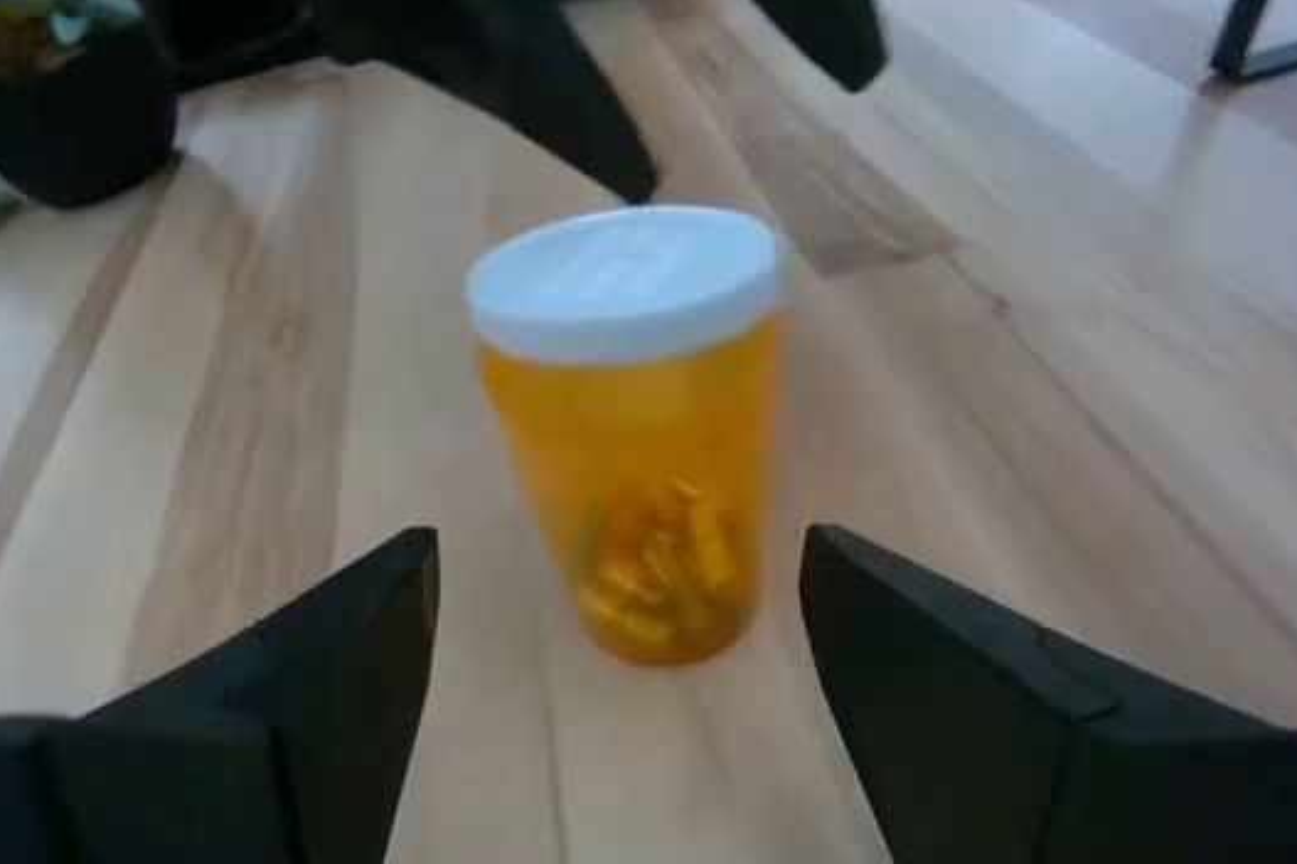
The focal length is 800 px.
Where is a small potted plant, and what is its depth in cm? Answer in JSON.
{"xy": [11, 72], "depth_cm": 29.4}
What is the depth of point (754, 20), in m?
0.340
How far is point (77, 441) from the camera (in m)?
0.229
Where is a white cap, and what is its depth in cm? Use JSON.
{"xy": [618, 286], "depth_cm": 10.8}
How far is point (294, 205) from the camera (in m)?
0.306
